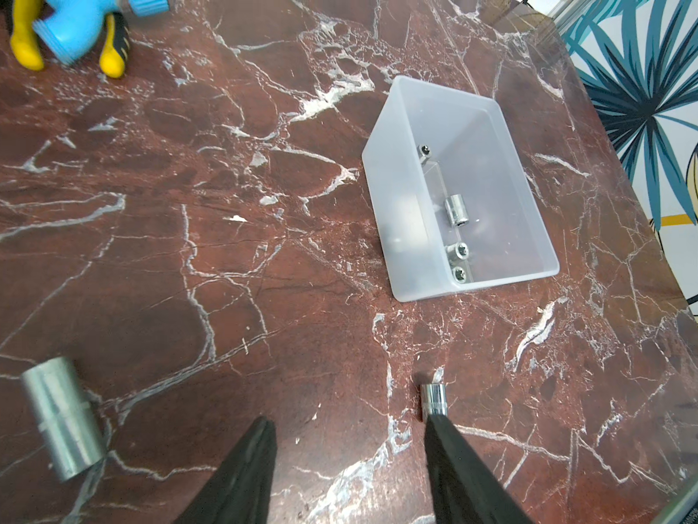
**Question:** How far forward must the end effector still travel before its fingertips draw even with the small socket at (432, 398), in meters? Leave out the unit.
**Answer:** 0.080

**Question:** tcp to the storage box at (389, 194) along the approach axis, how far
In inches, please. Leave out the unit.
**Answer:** 6.2

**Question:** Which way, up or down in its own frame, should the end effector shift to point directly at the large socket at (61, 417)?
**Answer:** down

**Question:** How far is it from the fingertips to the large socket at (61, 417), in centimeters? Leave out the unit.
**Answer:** 13.0

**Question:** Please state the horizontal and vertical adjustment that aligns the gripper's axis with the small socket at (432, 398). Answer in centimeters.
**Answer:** right 5.9, then down 8.6

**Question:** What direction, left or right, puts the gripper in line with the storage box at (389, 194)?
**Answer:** right

